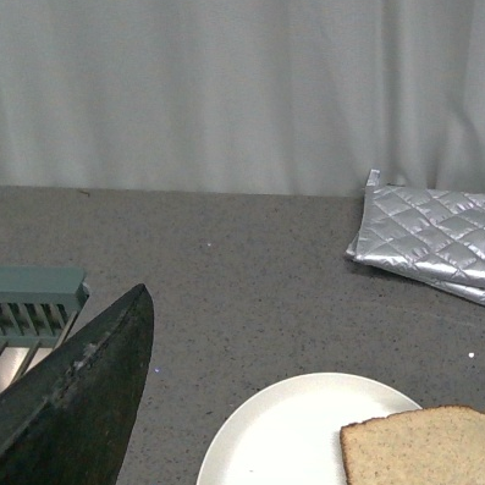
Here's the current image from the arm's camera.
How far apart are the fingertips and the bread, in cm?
28.2 centimetres away.

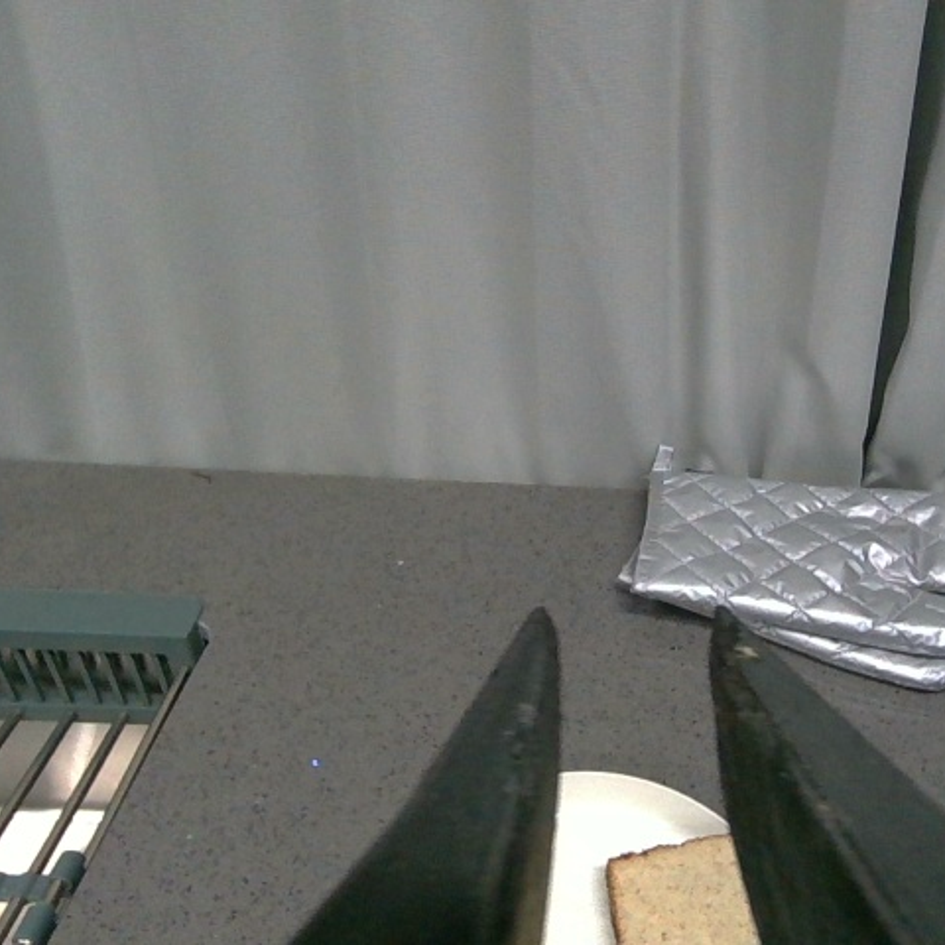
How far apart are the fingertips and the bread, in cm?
29.1 centimetres away.

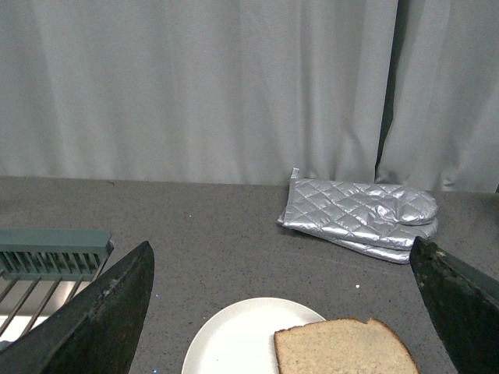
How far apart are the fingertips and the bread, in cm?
28.4 centimetres away.

